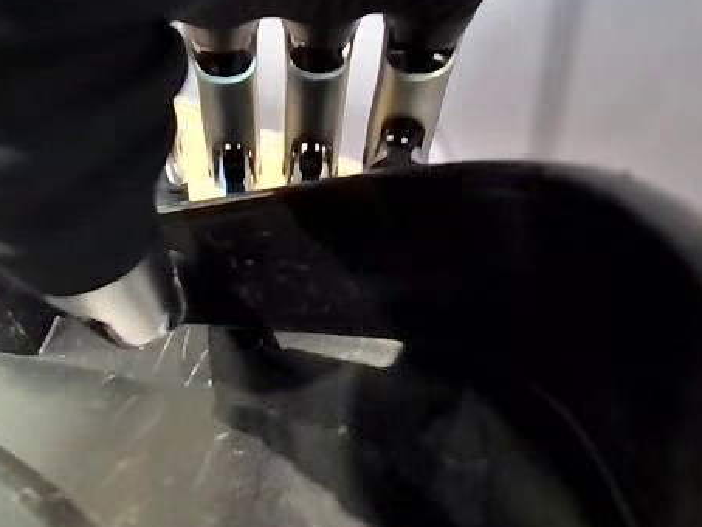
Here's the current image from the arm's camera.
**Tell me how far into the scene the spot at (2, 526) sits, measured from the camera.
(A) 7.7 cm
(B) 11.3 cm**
(B)

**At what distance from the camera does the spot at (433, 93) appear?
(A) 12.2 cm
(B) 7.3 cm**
(A)

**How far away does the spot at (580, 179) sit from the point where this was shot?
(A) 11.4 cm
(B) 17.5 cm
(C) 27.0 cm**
(A)

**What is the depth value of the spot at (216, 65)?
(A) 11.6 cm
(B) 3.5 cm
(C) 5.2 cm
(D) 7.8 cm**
(A)

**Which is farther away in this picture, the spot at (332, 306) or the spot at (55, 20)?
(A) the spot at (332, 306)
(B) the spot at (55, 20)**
(A)

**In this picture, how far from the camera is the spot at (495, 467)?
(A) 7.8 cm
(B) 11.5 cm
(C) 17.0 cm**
(B)

